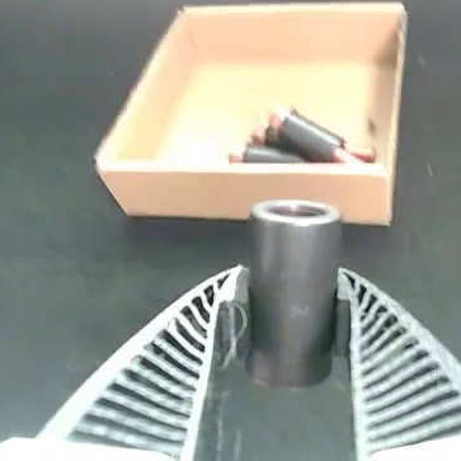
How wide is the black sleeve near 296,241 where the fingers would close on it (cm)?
1.8 centimetres

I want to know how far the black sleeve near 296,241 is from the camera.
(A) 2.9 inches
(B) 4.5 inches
(B)

